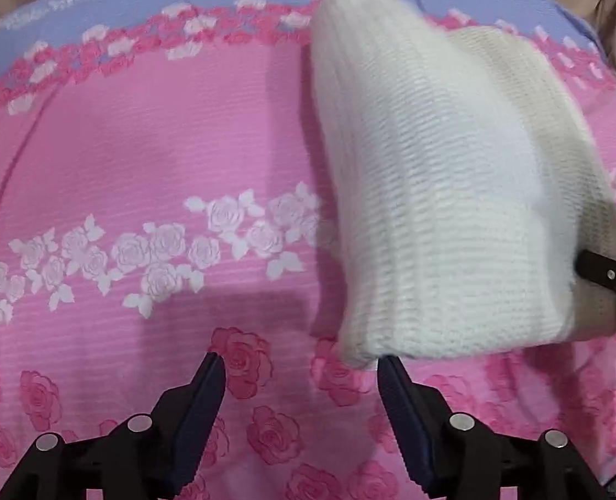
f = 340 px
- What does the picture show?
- A white knitted item is held up above a pink cloth printed with roses, with black gripper fingers along the edges of the view.
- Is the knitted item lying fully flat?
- No, it is partly lifted and draped.
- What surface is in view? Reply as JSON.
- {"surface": "cloth", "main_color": "pink", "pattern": "roses"}
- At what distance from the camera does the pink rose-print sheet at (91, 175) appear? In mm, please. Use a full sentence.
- Relative to the camera, the pink rose-print sheet at (91, 175) sits at a depth of 205 mm.
